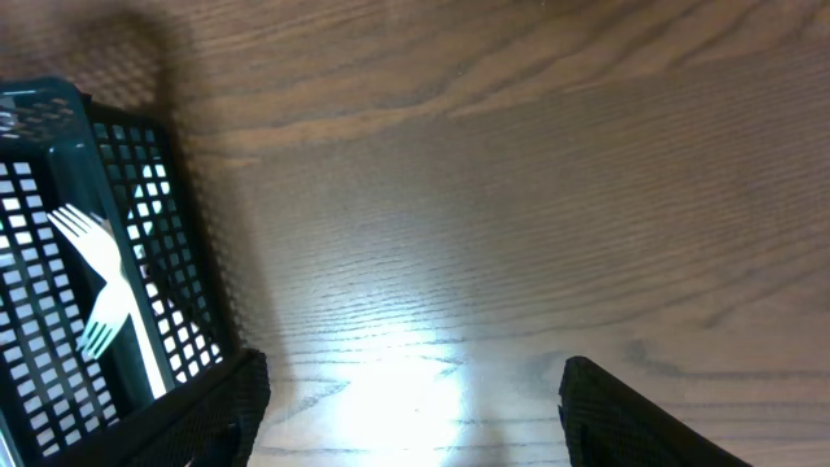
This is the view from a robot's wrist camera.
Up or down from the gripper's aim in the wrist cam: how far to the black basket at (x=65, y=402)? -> Down 6.6 inches
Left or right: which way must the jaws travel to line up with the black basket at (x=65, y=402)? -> Left
